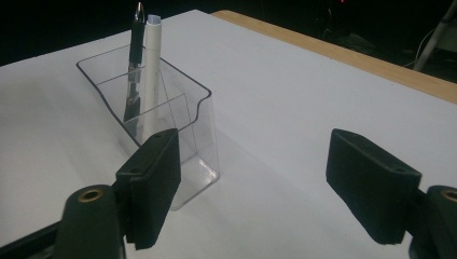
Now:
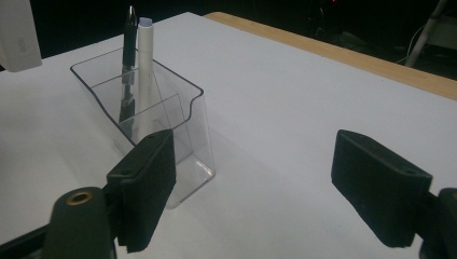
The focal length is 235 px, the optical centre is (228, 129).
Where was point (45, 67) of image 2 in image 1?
[51, 62]
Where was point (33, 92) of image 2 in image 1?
[39, 86]
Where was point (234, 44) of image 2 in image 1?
[241, 44]
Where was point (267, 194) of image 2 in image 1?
[272, 199]
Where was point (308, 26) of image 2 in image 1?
[316, 27]
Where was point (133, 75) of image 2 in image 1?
[139, 72]
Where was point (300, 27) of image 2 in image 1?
[307, 28]
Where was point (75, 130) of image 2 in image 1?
[80, 126]
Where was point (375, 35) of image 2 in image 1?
[383, 37]
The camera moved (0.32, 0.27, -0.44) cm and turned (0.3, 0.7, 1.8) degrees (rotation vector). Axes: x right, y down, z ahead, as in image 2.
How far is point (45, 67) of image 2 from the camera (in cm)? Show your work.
Match in image 1: (51, 62)
Lens distortion: small
Corrected for the turn = (51, 62) rotated by (-0.3, -0.7, -1.8) degrees = (45, 68)
Disparity in y = 68 - 67 = 1 px, too small to triangulate
Depth ≈ 43.3 cm
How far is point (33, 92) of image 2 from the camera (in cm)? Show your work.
Match in image 1: (39, 86)
Lens distortion: small
Corrected for the turn = (39, 86) rotated by (-0.3, -0.7, -1.8) degrees = (33, 93)
Disparity in y = 93 - 92 = 1 px, too small to triangulate
Depth ≈ 37.3 cm
